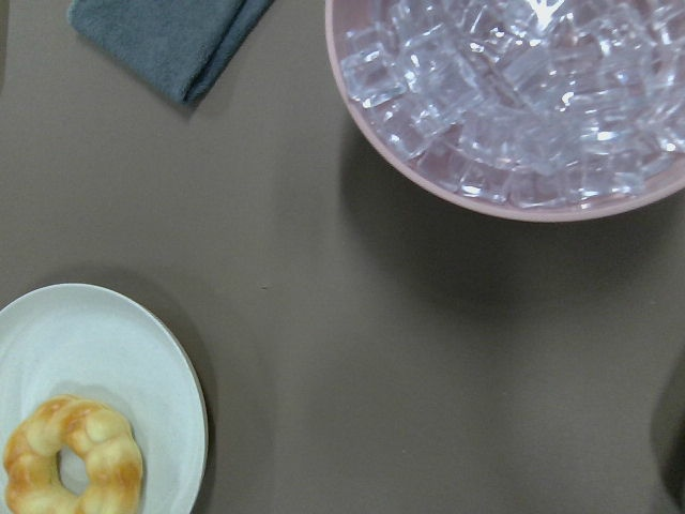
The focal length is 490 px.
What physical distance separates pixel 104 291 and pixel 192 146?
0.121 metres

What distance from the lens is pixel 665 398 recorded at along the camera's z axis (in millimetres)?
284

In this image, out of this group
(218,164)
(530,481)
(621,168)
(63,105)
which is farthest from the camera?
(63,105)

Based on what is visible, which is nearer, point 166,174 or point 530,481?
point 530,481

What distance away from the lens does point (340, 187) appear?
332 mm

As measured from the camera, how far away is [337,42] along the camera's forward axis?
0.819 feet

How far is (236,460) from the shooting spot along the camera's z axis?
13.36 inches

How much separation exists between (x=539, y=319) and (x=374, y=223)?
0.390ft

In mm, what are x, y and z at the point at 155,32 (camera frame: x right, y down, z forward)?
(-137, -162, 359)

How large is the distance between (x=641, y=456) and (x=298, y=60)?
1.078 feet

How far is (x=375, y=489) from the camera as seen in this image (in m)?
0.318

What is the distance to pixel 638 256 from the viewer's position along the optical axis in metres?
0.292

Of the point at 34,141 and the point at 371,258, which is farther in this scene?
the point at 34,141

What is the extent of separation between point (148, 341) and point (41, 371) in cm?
9.4

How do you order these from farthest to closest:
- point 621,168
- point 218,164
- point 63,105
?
1. point 63,105
2. point 218,164
3. point 621,168

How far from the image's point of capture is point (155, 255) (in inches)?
14.15

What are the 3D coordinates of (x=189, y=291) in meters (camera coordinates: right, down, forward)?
(-0.110, 0.026, 0.353)

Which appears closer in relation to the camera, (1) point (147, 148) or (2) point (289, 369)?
(2) point (289, 369)

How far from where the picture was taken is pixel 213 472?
0.343m

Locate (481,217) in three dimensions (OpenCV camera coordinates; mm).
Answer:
(86, -24, 312)

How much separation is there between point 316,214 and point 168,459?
0.660ft

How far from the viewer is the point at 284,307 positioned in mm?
337

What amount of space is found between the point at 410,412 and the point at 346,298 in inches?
3.29
